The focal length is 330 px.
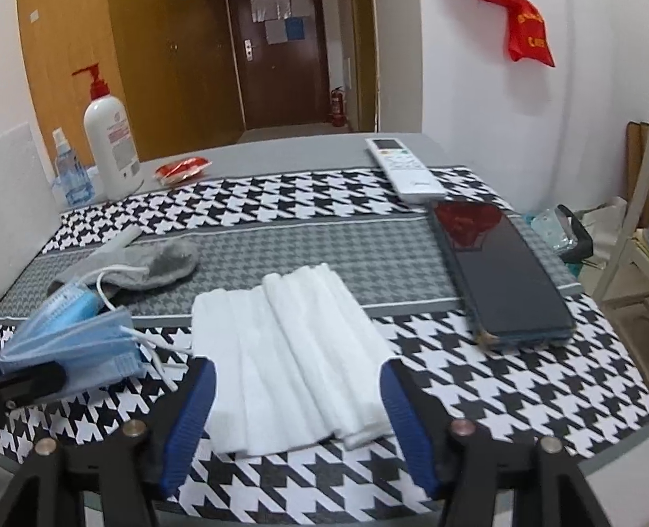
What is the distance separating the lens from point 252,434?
132mm

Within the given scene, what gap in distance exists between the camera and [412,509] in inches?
4.03

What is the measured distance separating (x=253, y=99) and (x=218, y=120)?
1.07m

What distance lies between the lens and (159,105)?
1470 mm

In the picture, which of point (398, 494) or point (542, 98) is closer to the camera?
point (398, 494)

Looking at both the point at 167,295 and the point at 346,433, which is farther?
the point at 167,295

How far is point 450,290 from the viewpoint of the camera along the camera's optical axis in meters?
0.21

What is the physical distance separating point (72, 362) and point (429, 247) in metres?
0.25

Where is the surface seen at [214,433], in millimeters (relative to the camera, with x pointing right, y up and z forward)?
(-50, -78, 129)

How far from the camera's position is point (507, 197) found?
4.564ft

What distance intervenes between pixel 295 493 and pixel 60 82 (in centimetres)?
180.7

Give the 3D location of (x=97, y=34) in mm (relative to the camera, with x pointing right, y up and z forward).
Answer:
(-966, 1045, 898)

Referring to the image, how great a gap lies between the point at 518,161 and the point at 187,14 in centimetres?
234.4

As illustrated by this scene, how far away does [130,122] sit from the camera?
47.03 inches

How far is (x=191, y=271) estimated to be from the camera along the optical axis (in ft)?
0.78

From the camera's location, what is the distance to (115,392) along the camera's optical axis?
5.86 inches

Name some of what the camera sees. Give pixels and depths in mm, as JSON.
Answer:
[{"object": "folded white cloth", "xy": [292, 343], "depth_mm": 169}, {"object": "dark phone", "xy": [504, 274], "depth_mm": 198}, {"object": "houndstooth-patterned table", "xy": [509, 396], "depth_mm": 141}, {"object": "pump bottle", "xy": [111, 147], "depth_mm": 335}, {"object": "remote control", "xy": [406, 168], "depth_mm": 331}]

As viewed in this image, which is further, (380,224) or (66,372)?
(380,224)
